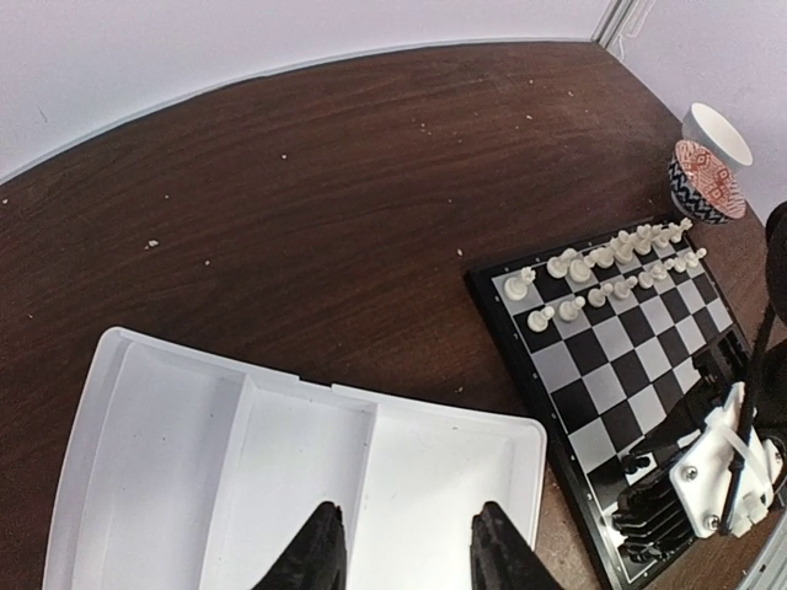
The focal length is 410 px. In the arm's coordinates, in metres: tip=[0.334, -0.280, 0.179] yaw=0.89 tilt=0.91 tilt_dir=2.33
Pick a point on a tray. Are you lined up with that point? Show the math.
Tray: at (148, 430)
Going straight down, the gripper lands at: (363, 510)
Offset right in the image ≈ -0.147 m
Offset up in the image ≈ 0.035 m
Image right, in the arm's axes = (cos(yaw), sin(yaw)) = (cos(0.89), sin(0.89)) = (0.629, 0.777)
Image up, in the arm's axes = (-sin(yaw), cos(yaw)) = (-0.777, 0.629)
Move = offset right × image right + offset up × image up = -0.147 × (0.629, 0.777) + 0.035 × (-0.777, 0.629) = (-0.120, -0.092) m
New position = tip + move = (0.334, -0.280) + (-0.120, -0.092) = (0.214, -0.372) m
Length of the move = √((-0.120)² + (-0.092)²) = 0.151 m
Lined up (within 0.02 m)? 0.151 ≥ 0.02, so no
